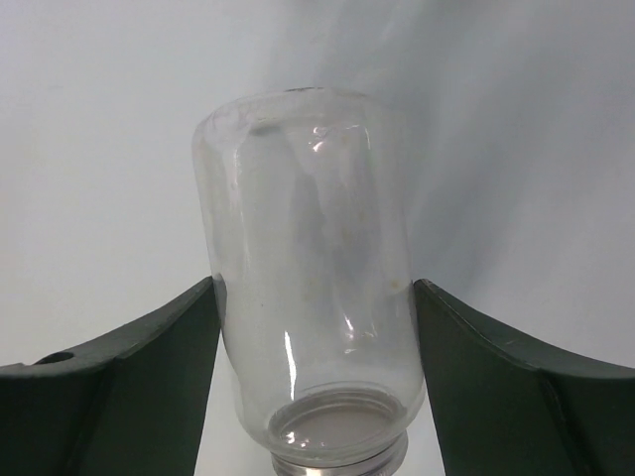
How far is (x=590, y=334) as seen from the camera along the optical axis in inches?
6.81

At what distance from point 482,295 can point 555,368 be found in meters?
0.126

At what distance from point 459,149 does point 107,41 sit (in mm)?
202

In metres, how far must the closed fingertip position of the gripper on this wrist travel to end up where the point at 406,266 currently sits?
0.055

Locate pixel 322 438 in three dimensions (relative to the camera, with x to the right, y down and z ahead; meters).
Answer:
(0.000, 0.061, 0.120)

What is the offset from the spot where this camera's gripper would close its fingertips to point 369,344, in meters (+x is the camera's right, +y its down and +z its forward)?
(0.018, 0.019, -0.014)

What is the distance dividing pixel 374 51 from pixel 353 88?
0.064ft

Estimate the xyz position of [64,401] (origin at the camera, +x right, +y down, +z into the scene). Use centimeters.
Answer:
(-3.9, 2.4, 5.8)

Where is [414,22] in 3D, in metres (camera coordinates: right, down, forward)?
(0.042, -0.100, 0.176)

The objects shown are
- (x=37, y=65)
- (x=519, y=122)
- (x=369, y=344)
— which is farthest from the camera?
(x=37, y=65)

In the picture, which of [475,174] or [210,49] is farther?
[210,49]

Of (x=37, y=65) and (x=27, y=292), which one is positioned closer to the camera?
(x=37, y=65)

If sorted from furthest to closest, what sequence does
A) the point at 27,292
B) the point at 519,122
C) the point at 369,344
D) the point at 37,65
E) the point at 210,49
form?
the point at 27,292 > the point at 37,65 > the point at 210,49 > the point at 519,122 > the point at 369,344

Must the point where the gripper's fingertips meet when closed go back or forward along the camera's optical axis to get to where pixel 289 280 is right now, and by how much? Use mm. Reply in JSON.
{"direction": "back", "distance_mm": 18}

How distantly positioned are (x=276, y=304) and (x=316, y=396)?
1.28 inches

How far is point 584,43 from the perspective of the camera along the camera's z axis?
0.161 metres

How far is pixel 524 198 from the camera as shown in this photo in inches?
6.83

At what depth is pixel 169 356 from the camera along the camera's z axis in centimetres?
9.5

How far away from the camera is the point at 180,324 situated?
4.01 inches

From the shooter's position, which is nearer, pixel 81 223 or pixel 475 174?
pixel 475 174

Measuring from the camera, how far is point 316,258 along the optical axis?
13.2 cm

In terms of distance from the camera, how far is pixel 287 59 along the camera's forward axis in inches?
7.60

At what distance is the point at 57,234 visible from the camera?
0.797 ft

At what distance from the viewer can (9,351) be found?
266mm

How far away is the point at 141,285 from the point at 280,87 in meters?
0.140

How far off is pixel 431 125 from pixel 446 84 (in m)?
0.019

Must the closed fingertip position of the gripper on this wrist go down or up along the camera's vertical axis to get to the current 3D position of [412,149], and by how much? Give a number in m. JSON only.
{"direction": "up", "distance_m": 0.060}
